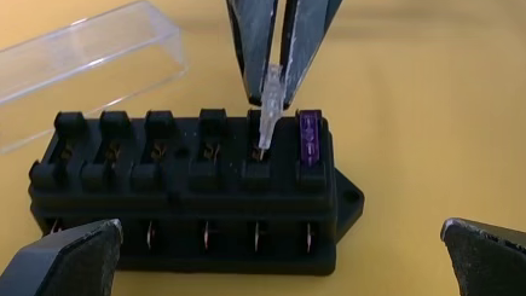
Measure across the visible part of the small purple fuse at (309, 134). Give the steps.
Real size ≈ 1.7 cm
Opposite edges: (309, 110), (309, 166)
Apparent size = 166 - 110 = 56 px
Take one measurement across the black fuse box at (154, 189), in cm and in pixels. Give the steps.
Real size ≈ 10.9 cm
Opposite edges: (29, 187), (361, 194)
Apparent size = sqrt((361 - 29)^2 + (194 - 187)^2) = 332 px
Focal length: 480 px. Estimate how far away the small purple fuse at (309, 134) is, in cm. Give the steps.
Depth = focal length * real size / apparent size = 480 * 1.7 / 56 = 14.6 cm
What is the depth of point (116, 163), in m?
0.152
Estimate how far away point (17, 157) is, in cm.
19.7
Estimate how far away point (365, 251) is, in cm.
16.0
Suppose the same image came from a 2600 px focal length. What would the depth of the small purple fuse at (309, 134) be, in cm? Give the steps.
Depth = focal length * real size / apparent size = 2600 * 1.7 / 56 = 78.9 cm
